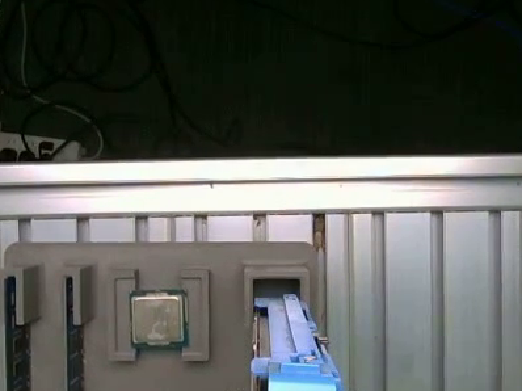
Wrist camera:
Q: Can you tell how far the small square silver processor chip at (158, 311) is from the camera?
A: 328mm.
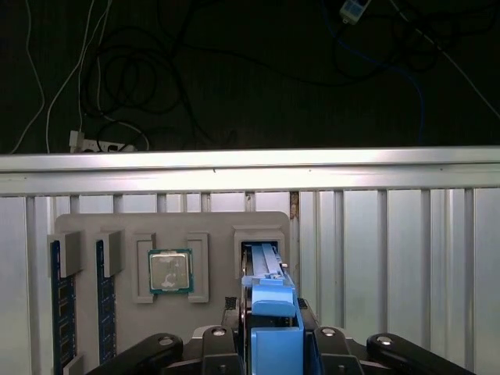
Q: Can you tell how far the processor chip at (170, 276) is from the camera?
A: 257mm.
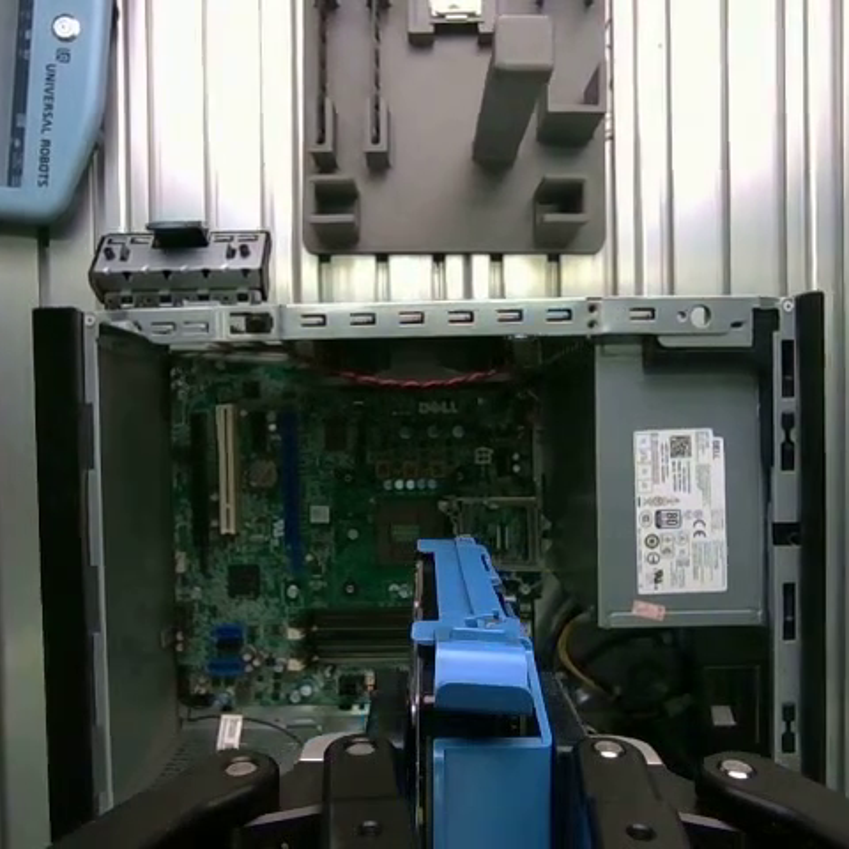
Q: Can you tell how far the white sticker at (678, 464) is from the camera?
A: 328mm.
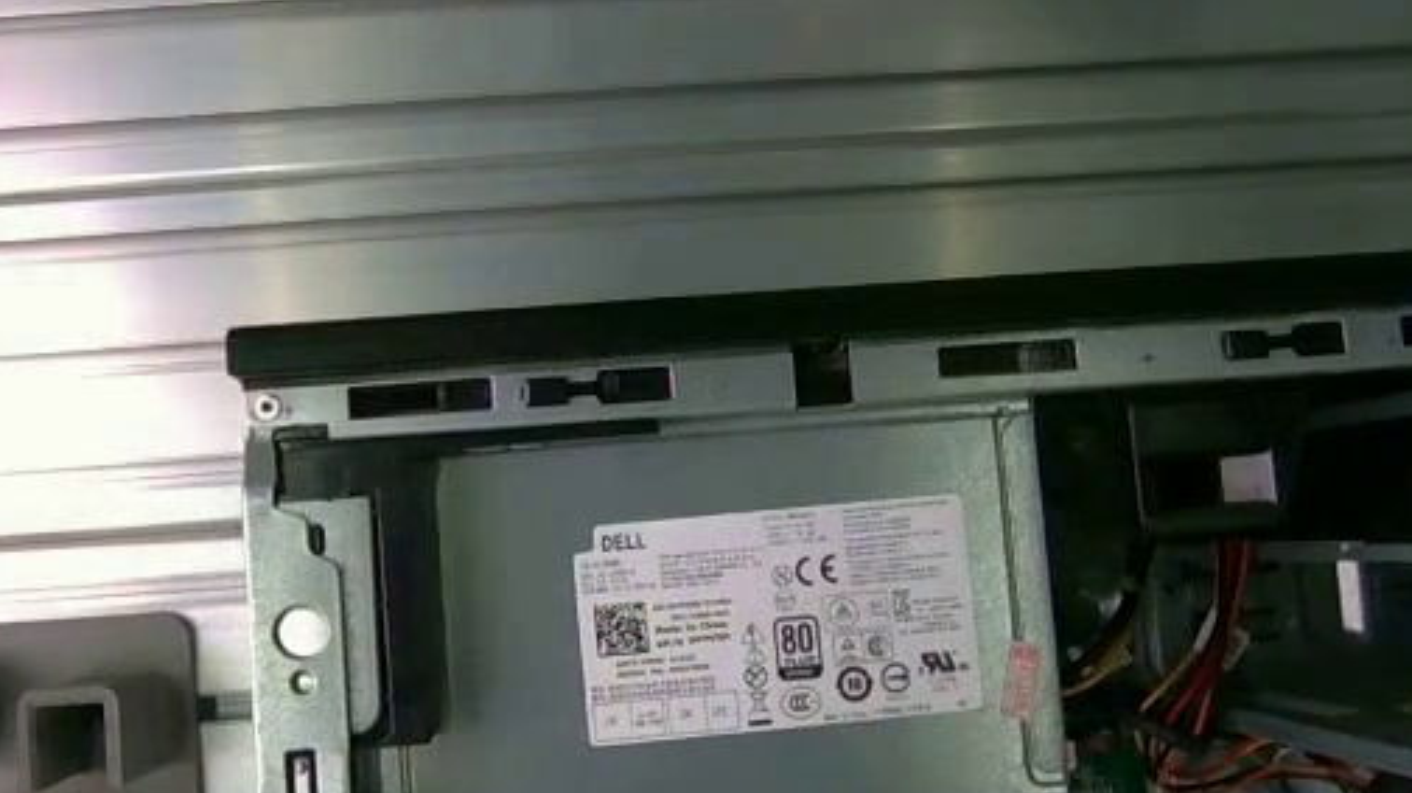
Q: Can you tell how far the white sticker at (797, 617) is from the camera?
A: 215mm.
